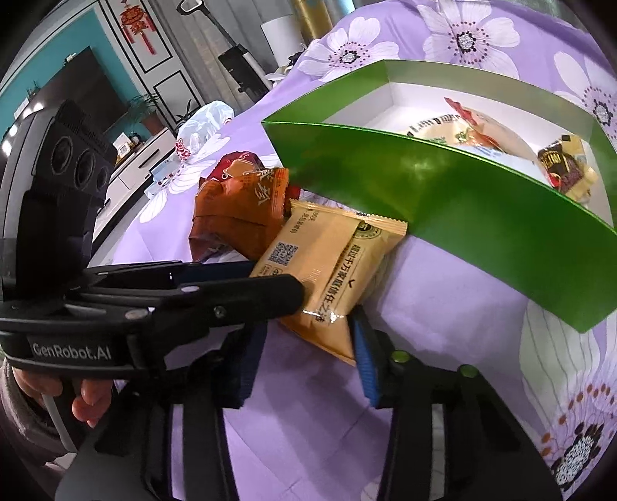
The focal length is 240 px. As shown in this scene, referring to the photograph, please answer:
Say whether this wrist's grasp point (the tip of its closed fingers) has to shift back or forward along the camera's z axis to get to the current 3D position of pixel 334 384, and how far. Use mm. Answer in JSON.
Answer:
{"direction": "back", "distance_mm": 26}

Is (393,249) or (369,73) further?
(369,73)

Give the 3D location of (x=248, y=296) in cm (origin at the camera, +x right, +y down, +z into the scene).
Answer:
(-2.3, 1.7, 8.5)

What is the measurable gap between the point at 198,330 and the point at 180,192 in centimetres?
28.6

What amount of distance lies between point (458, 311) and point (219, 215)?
0.507 feet

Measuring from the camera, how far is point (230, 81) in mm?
1427

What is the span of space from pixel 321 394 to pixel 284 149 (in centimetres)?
16.9

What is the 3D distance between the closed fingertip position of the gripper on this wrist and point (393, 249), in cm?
6.5

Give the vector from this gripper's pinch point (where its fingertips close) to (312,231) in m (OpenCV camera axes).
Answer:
(0.001, -0.048, 0.004)

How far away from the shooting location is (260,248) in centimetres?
15.5

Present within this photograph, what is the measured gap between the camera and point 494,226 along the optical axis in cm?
8.5

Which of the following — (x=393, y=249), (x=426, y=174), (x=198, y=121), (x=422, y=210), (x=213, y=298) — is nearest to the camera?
(x=213, y=298)

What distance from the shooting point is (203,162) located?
0.323 meters

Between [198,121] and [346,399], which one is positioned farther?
[198,121]

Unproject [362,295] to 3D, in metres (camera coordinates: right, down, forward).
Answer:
(0.027, 0.023, 0.119)

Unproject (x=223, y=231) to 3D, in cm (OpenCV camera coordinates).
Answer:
(-5.6, -1.3, 14.8)

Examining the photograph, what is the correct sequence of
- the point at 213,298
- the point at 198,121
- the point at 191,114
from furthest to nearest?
the point at 191,114, the point at 198,121, the point at 213,298

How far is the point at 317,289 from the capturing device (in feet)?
0.360

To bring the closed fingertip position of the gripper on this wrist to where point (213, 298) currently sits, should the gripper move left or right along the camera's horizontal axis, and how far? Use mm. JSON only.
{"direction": "left", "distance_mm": 35}

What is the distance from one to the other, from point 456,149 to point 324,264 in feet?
0.269

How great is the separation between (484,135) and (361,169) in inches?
3.40

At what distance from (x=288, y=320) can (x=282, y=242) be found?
4.4 centimetres

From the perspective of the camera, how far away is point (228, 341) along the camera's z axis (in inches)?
3.34

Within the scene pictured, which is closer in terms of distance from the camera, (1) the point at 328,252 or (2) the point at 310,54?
(1) the point at 328,252

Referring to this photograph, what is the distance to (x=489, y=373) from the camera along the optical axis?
0.078m

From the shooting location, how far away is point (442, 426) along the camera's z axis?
72 millimetres

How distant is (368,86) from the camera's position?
21.9 cm
